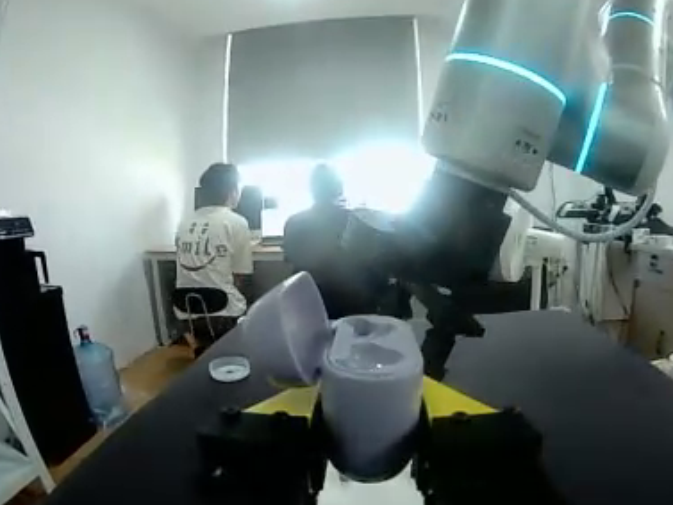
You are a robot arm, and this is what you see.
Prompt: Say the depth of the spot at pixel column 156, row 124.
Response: 240.4 centimetres

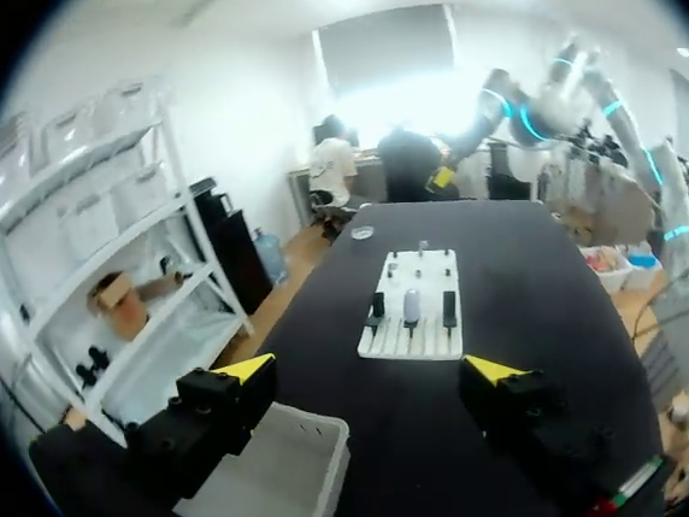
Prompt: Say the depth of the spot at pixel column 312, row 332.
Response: 44.2 centimetres

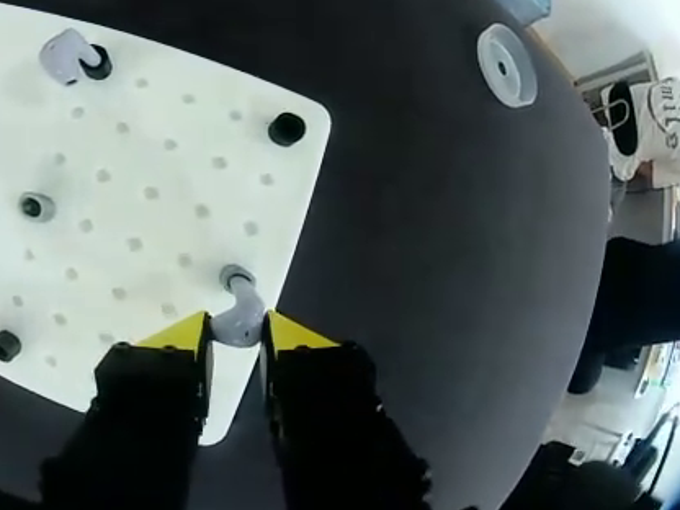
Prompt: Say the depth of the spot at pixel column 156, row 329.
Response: 11.7 centimetres

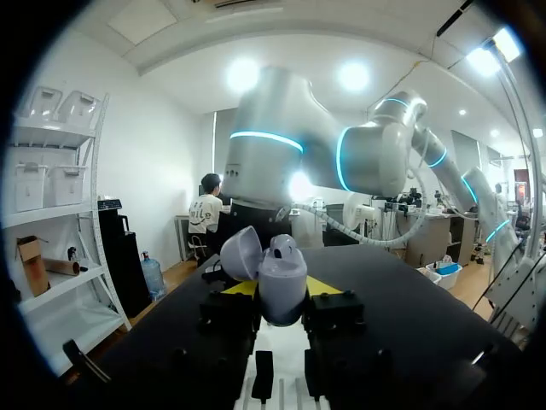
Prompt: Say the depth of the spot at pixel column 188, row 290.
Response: 37.9 centimetres

